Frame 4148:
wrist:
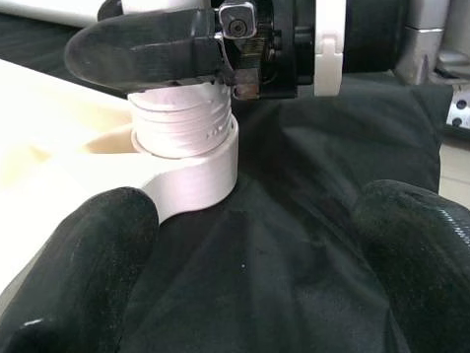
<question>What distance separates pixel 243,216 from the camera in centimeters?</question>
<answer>21.8 cm</answer>
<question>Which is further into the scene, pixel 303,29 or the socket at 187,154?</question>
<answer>the socket at 187,154</answer>
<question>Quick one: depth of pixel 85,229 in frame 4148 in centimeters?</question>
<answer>7.3 cm</answer>
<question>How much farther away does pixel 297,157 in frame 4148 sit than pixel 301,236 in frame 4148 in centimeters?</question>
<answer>5.0 cm</answer>
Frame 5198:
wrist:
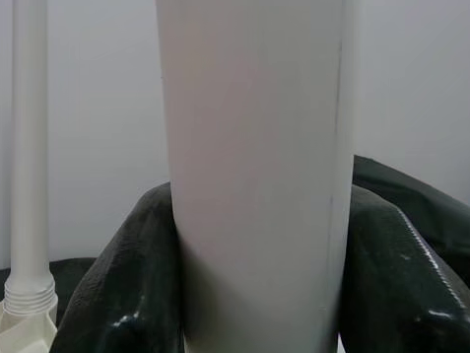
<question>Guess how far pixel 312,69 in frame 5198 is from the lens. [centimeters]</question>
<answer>5.8 cm</answer>
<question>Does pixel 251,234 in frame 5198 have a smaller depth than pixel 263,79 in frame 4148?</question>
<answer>yep</answer>
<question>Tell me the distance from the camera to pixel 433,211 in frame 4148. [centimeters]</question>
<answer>7.5 cm</answer>
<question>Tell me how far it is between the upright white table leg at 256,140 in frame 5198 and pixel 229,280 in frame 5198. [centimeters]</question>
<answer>2.4 cm</answer>
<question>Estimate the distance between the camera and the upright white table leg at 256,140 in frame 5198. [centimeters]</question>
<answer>6.0 cm</answer>
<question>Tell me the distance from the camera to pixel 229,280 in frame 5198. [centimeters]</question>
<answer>6.7 cm</answer>
